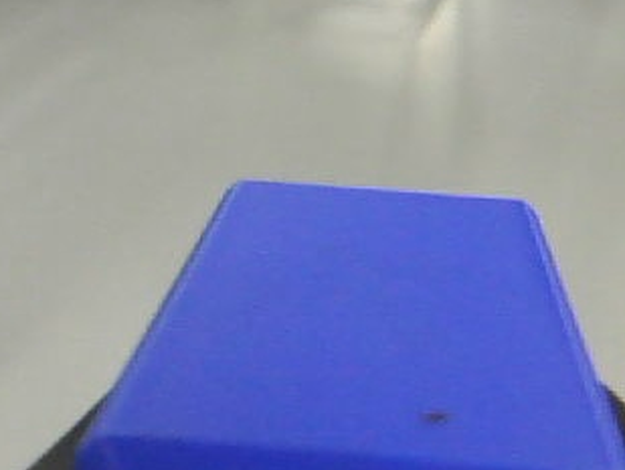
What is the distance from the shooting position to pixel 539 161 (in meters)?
2.064

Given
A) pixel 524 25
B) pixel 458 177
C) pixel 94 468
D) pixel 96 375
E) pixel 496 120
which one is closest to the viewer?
pixel 94 468

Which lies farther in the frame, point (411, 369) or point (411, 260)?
point (411, 260)

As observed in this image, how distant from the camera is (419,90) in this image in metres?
2.314

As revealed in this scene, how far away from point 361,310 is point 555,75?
2.374 m

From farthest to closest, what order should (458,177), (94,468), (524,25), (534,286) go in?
(524,25), (458,177), (534,286), (94,468)

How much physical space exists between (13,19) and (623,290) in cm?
172.2

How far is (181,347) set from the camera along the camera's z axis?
9.7cm

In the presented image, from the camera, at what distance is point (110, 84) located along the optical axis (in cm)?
233.5

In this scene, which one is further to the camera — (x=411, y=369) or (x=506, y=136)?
(x=506, y=136)

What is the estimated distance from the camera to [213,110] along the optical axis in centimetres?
223.1

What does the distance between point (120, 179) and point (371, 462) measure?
77.45 inches

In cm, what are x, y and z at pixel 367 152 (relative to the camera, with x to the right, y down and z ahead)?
(11.6, -17.3, 209.2)

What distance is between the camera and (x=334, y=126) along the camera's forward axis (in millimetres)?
2176

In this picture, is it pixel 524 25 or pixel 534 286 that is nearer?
pixel 534 286

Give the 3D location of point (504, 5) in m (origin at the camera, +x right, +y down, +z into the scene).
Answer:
(0.531, -0.634, 2.715)

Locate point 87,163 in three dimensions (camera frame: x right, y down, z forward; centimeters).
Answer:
(-45.3, -14.7, 205.5)

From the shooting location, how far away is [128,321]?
65.50 inches

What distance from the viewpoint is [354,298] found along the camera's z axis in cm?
10.9

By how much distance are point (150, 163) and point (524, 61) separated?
38.64 inches

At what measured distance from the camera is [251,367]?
95 millimetres

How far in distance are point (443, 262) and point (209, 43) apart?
2460 millimetres

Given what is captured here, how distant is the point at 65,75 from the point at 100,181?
0.476 meters
